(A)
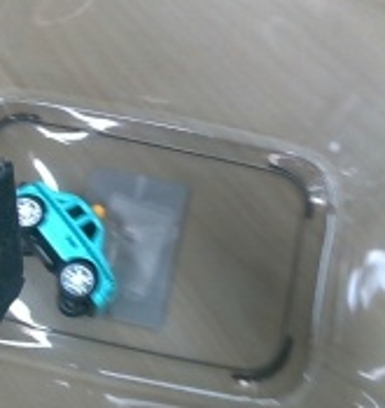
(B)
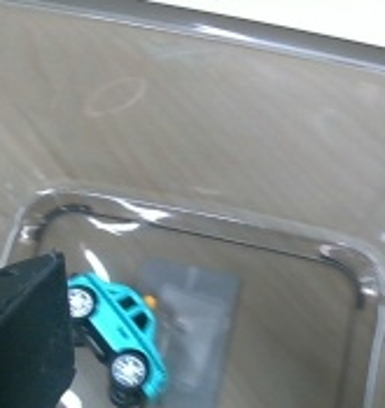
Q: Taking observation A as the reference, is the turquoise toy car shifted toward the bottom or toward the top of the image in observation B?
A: Toward the bottom.
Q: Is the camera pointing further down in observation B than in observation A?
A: No.
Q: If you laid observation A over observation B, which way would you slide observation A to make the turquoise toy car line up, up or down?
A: Down.
